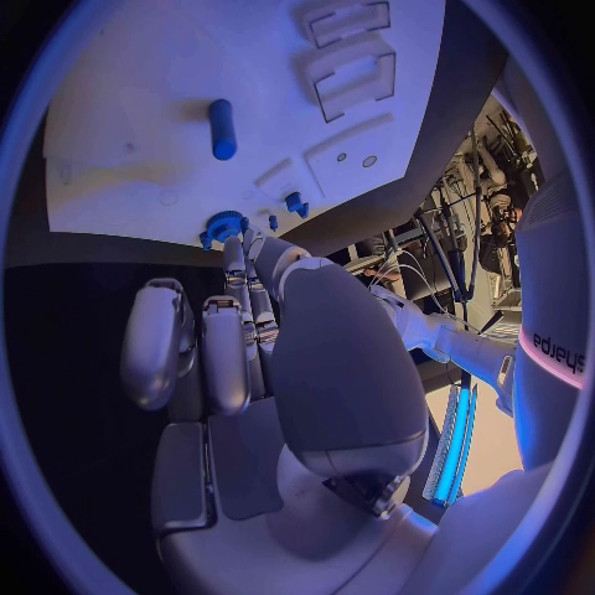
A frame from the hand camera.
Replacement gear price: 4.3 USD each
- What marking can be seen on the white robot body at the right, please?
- Dark lettering that appears to read "sharpa", upside down
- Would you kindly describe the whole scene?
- A robotic hand with gray and silver fingers reaches toward a white board that holds several blue parts, including an upright cylinder and a toothed gear. To the right there is a white robot body with a glowing pink stripe, along with a bright blue light strip. Cables and cluttered equipment are visible in the background.
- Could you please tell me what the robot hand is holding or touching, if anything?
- The fingertips appear to be at the blue gear-like part on the white board.
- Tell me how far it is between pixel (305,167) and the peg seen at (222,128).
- ~13.1 centimeters
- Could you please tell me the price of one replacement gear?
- One replacement gear costs 4.3 USD.
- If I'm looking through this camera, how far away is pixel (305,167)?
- 18.6 centimeters, roughly.
